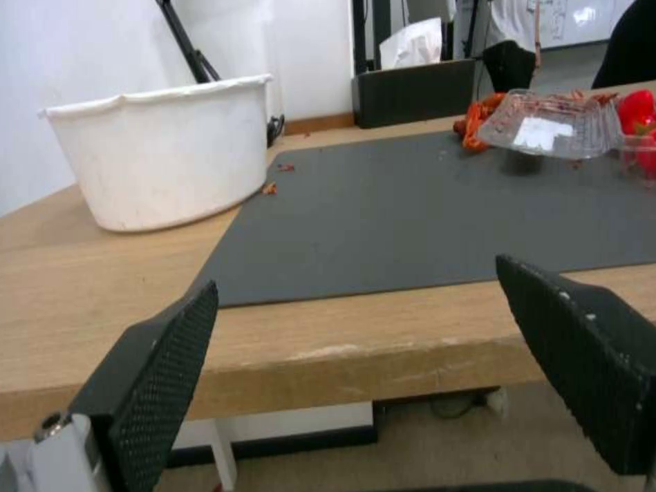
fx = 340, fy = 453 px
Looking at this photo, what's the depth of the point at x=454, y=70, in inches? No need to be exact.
26 inches

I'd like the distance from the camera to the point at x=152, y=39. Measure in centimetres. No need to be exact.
72 centimetres

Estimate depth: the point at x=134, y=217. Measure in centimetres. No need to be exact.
32 centimetres

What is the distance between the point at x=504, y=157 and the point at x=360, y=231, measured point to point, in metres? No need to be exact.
0.22 metres

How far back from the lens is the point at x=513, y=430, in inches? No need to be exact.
39 inches

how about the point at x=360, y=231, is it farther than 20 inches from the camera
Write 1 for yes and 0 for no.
0

